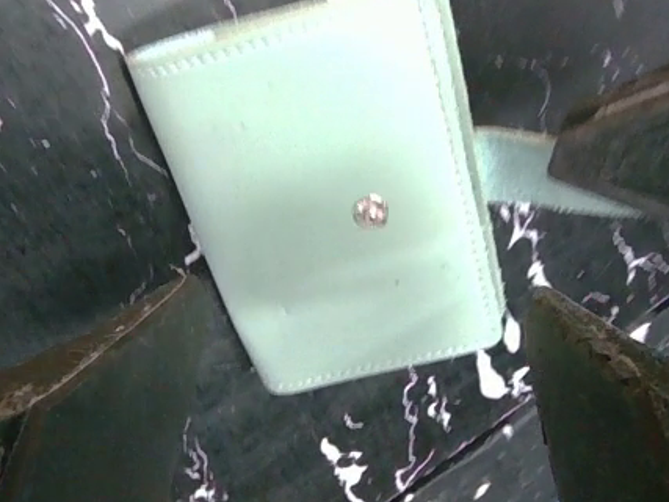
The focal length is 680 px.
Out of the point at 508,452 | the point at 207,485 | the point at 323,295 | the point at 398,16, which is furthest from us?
the point at 508,452

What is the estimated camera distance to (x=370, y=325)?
192 millimetres

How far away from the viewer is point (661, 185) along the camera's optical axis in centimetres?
14.2

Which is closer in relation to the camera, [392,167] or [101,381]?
[101,381]

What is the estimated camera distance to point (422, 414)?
254mm

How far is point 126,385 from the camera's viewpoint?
106 mm

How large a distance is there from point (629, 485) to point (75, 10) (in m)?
0.151

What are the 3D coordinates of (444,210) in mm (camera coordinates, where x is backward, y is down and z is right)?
(-172, -10, 28)

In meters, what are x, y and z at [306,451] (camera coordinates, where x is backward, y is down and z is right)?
(-0.237, 0.068, -0.009)

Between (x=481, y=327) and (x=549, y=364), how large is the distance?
0.062m

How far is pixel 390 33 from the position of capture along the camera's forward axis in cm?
15.1

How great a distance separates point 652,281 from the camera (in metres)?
0.280

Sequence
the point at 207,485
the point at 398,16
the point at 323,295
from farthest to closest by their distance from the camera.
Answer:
the point at 207,485, the point at 323,295, the point at 398,16

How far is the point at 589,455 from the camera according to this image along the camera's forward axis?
0.106 metres

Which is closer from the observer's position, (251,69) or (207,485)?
(251,69)

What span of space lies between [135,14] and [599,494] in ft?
0.473

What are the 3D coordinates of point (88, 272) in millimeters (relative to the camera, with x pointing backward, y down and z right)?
(-185, 5, -65)

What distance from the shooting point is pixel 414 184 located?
0.554 feet

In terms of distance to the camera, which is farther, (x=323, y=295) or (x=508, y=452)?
(x=508, y=452)

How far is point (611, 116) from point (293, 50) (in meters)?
0.072

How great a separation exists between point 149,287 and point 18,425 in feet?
0.387

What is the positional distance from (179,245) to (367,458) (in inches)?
4.40

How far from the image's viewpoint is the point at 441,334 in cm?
19.2
